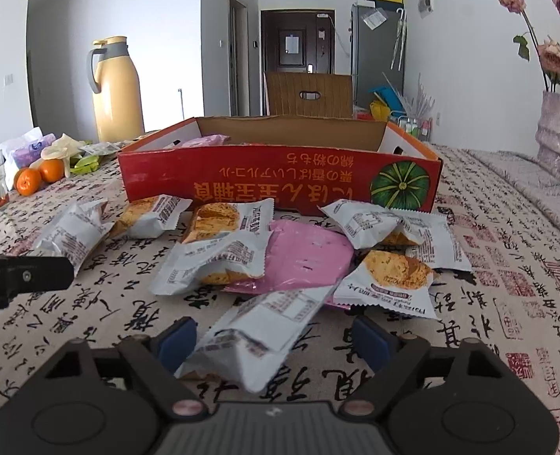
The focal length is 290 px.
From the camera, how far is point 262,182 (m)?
Around 0.263 metres
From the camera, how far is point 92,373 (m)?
Around 0.058 metres
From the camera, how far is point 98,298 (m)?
Around 0.174 metres
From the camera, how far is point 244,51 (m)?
Around 3.516 metres
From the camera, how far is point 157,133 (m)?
Around 0.341 metres
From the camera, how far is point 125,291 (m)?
Around 0.182 metres
